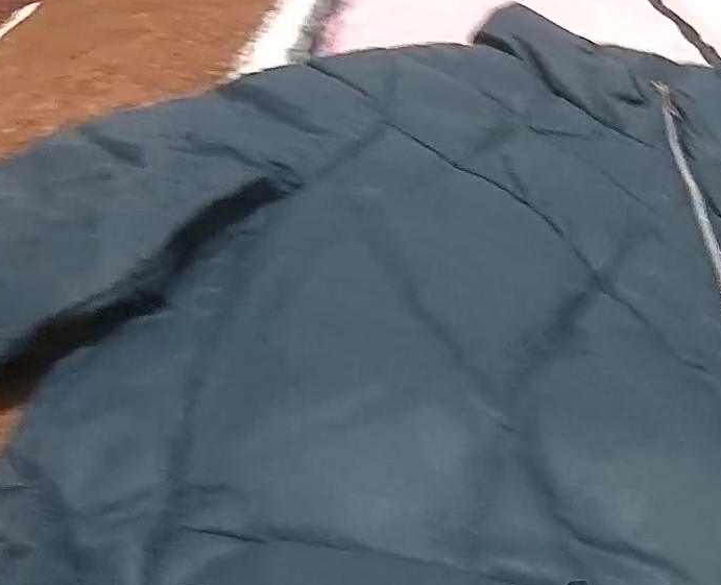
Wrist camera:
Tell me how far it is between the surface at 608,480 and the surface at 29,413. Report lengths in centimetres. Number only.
18.6

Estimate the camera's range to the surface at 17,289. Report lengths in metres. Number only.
0.217

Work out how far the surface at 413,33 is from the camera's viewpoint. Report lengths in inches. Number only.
19.0

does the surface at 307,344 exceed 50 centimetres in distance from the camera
No.

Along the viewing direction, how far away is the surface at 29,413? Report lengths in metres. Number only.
0.192

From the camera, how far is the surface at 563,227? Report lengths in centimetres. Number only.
27.9

